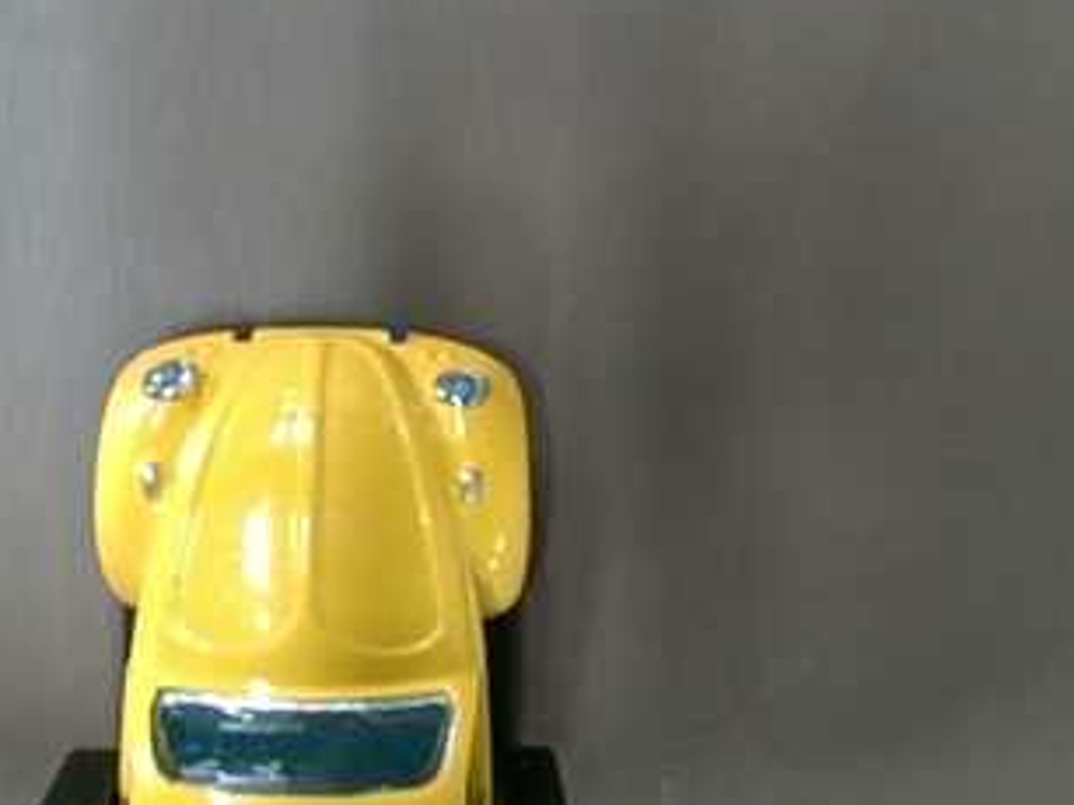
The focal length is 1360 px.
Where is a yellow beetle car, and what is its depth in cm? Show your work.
Pixel: (306, 488)
Endpoints: (124, 731), (488, 731)
Span in pixels = 488 - 124 = 364 px
Real span ≈ 3.6 cm
Distance from the camera = focal length · real span / span in pixels = 1360 · 3.6 / 364 = 13.5 cm
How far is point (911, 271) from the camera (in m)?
0.15
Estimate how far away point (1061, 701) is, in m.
0.16
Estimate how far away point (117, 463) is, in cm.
14.7
